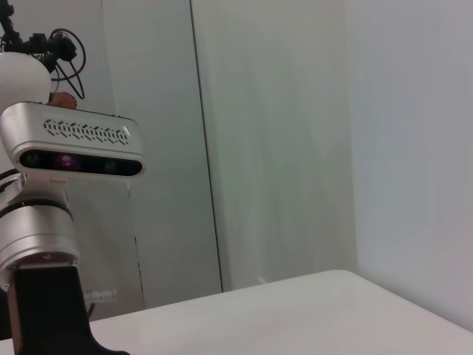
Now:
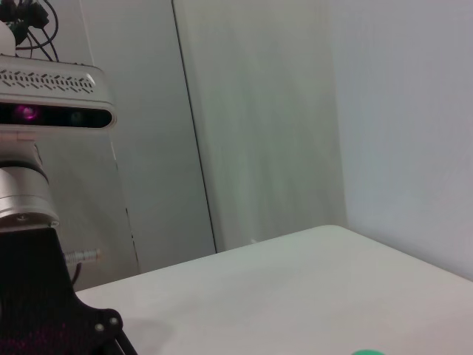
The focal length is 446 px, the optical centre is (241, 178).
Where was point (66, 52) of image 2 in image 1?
[90, 84]
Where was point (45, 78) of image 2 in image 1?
[85, 129]
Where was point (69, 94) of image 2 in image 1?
[107, 145]
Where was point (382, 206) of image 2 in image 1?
[392, 255]
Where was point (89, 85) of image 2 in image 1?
[124, 137]
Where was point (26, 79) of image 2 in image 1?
[69, 129]
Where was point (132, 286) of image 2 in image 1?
[139, 320]
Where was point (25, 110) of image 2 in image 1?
[64, 157]
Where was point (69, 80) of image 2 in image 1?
[107, 132]
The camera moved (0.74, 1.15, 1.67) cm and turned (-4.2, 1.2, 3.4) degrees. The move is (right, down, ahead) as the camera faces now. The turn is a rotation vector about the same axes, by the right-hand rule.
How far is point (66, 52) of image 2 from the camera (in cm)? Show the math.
Same point in image 1: (90, 84)
Lens distortion: small
Corrected for the turn = (90, 84) rotated by (4.2, -1.2, -3.4) degrees = (70, 58)
Disparity in y = 58 - 52 = 6 px, too small to triangulate
Depth by eye: about 155.2 cm
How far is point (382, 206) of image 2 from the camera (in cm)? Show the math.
Same point in image 1: (392, 255)
Lens distortion: small
Corrected for the turn = (392, 255) rotated by (4.2, -1.2, -3.4) degrees = (384, 213)
Disparity in y = 213 - 206 = 7 px, too small to triangulate
Depth by eye: about 73.2 cm
